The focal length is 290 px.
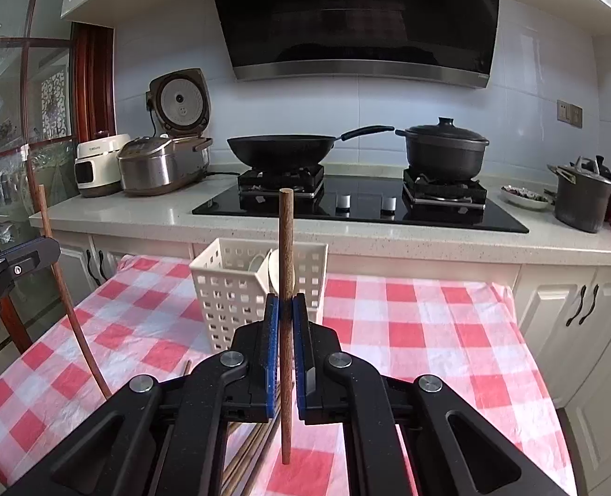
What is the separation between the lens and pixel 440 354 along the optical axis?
36.0 centimetres

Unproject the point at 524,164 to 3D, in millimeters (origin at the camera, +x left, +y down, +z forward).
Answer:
(-904, -323, 891)

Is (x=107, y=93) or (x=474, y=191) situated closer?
(x=474, y=191)

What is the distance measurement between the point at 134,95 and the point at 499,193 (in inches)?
61.92

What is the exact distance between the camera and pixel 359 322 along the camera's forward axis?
43.5 cm

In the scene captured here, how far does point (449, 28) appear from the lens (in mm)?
609

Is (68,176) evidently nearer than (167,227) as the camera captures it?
No

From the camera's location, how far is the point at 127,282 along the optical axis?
0.527 meters

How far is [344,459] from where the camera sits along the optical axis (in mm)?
233

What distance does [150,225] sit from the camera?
23.17 inches

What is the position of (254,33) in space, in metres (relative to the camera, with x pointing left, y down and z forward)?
(0.153, -0.684, 0.728)

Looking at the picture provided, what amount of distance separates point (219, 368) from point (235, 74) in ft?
3.780

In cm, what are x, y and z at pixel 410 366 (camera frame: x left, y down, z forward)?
(-14.2, 15.9, 34.7)

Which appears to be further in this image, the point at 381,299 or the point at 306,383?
the point at 381,299

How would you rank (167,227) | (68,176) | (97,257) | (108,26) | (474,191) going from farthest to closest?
(68,176)
(108,26)
(97,257)
(474,191)
(167,227)

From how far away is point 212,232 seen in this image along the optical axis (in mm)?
563

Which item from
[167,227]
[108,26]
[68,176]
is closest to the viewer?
[167,227]

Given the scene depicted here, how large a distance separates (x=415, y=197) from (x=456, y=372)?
466 mm

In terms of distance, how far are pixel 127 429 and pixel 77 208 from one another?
105.5 centimetres

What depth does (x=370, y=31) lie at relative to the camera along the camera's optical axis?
0.684m

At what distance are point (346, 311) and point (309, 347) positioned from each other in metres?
0.393

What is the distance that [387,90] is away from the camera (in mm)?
893

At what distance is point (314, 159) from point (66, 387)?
72.4 cm
